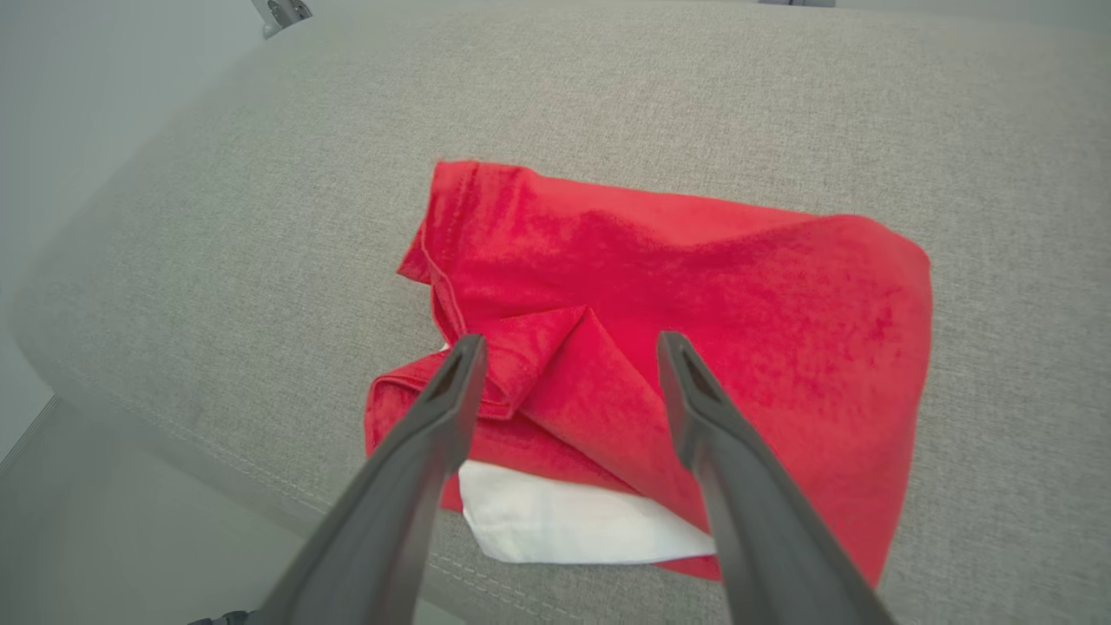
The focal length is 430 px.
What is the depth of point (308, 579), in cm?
5.4
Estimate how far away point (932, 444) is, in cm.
16.7
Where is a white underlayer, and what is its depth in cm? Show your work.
Location: (555, 522)
Endpoints: (463, 506), (699, 556)
Size in the image = √((699 − 463)² + (556 − 506)²) = 241 px
Physical size ≈ 9.9 cm
Depth = focal length × physical size ÷ size in the image = 430 × 9.9 ÷ 241 = 17.7 cm
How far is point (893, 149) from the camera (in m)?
0.237
